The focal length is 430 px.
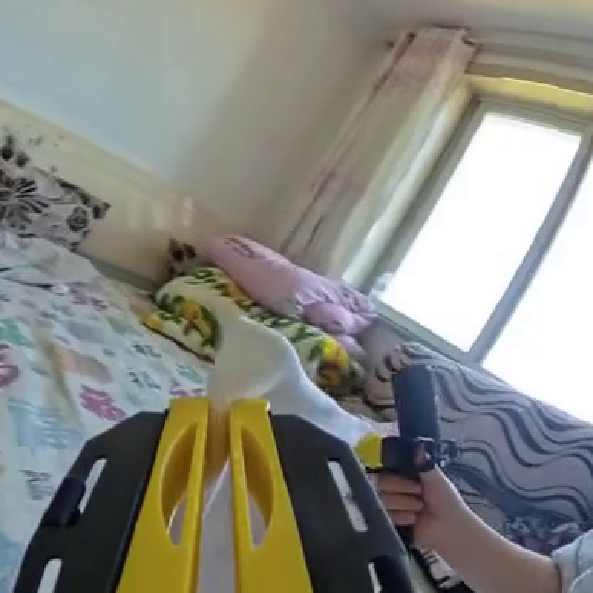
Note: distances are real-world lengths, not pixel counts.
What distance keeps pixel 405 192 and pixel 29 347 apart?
7.041 feet

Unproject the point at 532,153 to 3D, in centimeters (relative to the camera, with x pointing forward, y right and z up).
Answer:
(225.2, 133.9, 84.3)

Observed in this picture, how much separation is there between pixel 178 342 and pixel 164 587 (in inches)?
69.24

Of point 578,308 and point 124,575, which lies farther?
point 578,308

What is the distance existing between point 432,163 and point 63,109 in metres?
2.083

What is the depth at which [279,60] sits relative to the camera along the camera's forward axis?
2.600m

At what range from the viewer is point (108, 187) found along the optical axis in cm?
217.8

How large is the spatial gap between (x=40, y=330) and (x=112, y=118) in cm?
150.1

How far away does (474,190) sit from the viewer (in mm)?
2409

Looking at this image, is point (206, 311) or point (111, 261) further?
point (111, 261)

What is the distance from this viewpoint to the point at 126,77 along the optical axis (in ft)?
6.874

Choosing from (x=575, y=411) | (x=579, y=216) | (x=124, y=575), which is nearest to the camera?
(x=124, y=575)

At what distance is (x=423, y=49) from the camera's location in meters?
2.537

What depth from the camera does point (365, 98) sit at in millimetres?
2685

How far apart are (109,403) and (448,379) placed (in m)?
1.267

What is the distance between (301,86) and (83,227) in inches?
67.00

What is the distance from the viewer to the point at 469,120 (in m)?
2.561

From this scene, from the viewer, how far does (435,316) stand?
2.285 meters

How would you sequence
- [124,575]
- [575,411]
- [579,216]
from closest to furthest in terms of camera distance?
[124,575] < [575,411] < [579,216]

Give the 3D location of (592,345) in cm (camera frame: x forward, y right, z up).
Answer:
(169.8, 132.6, -15.0)

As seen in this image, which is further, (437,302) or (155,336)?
(437,302)

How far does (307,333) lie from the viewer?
1.753 m

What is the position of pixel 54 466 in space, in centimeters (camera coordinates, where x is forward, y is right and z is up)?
(62.1, -41.6, -28.3)
